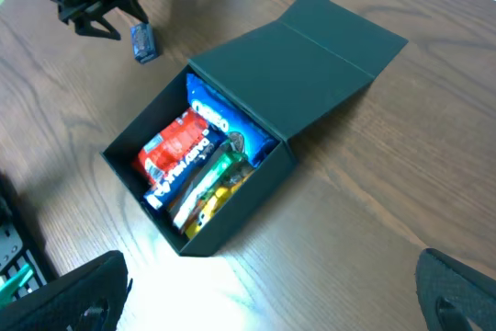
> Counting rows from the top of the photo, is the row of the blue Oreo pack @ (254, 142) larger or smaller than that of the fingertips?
smaller
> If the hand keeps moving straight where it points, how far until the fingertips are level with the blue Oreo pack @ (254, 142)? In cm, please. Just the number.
26.4
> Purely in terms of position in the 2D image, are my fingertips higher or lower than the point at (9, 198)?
lower
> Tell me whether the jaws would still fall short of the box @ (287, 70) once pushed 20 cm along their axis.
yes
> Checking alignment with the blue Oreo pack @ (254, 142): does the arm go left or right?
left
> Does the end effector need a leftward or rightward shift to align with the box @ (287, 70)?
right
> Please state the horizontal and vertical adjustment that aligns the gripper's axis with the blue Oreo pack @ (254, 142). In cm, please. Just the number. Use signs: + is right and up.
(-1.7, -5.4)
